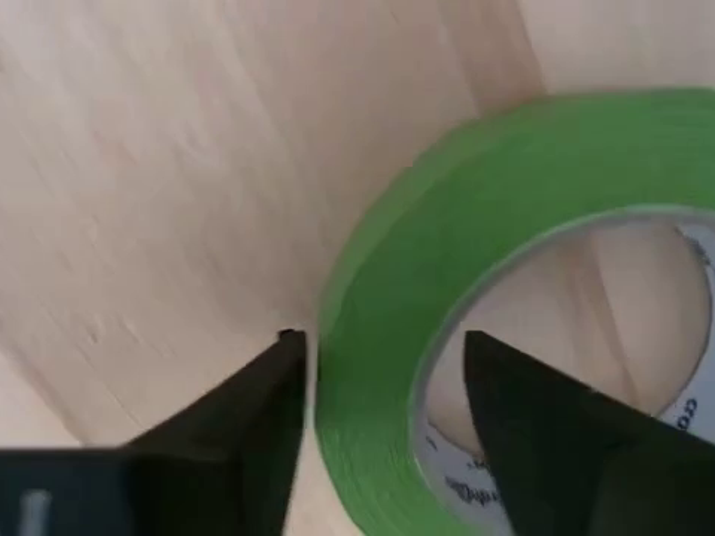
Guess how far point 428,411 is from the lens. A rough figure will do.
Approximately 0.13 meters.
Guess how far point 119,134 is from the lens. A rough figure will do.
Approximately 0.10 meters.
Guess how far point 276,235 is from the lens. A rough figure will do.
Approximately 0.11 meters.
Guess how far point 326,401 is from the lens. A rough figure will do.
Approximately 0.09 meters.
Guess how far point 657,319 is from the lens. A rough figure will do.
Approximately 0.12 meters.
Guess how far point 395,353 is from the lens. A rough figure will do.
Approximately 0.09 meters.
